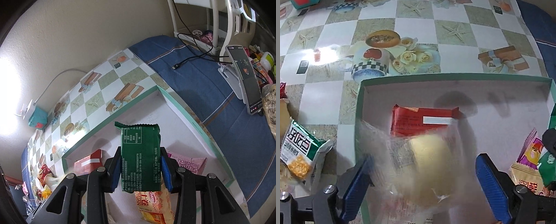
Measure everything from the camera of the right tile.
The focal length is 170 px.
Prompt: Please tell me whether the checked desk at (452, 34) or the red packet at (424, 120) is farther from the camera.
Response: the checked desk

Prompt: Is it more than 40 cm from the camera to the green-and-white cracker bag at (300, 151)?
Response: nope

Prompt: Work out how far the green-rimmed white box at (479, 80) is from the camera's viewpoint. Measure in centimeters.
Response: about 20.4 cm

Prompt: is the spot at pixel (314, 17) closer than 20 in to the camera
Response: yep

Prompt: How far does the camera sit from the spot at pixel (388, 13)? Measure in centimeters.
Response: about 25.7 cm

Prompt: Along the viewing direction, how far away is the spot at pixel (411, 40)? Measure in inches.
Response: about 9.4 in

